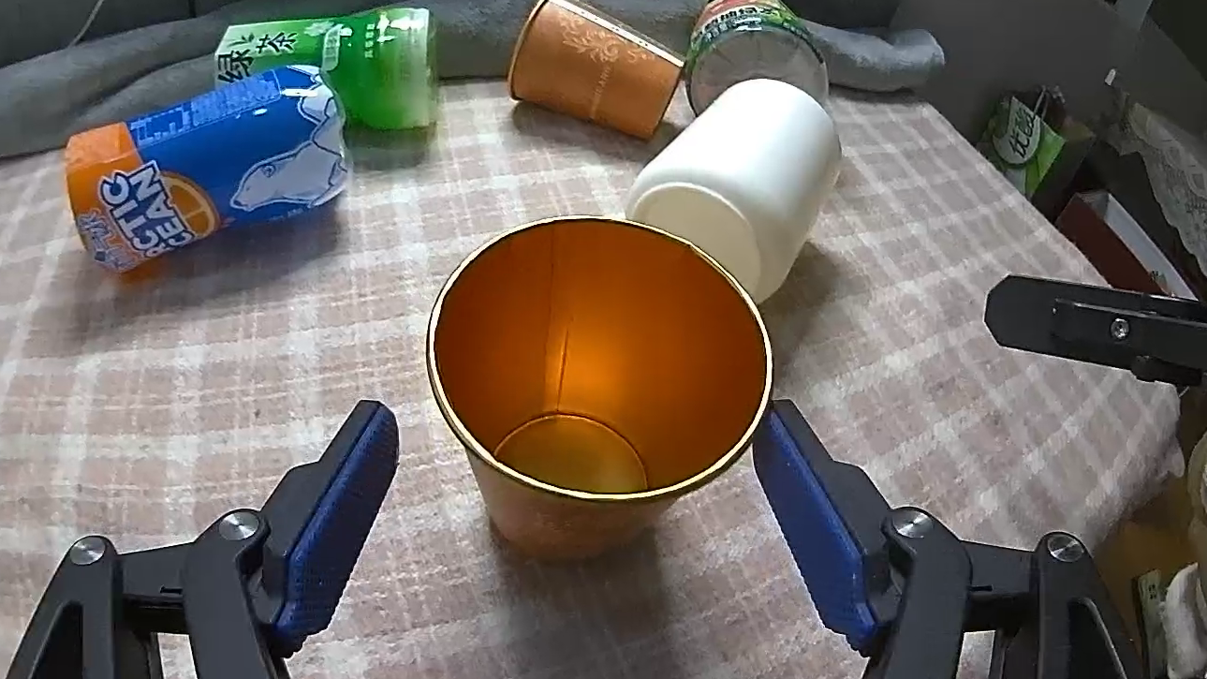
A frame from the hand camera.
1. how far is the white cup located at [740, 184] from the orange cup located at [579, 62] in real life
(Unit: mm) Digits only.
134
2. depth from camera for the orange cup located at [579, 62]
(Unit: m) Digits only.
0.288
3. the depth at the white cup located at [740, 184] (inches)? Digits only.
7.6
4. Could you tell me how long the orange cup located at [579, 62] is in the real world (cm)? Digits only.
8.5
